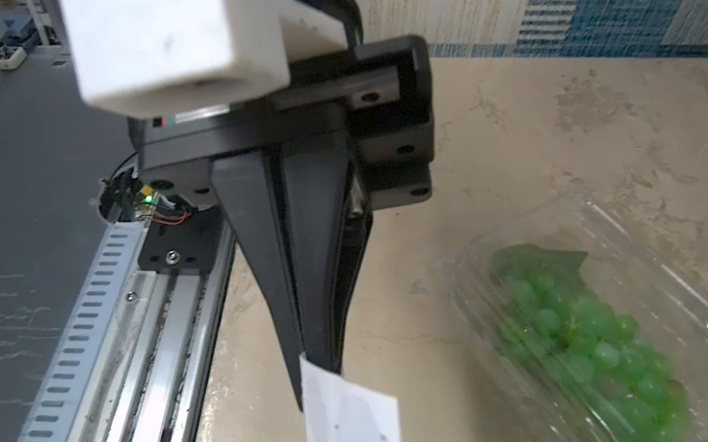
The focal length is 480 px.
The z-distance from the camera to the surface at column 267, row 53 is 95 millimeters.
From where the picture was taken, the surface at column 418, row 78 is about 159 millimeters away.
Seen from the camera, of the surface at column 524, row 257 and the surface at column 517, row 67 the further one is the surface at column 517, row 67.
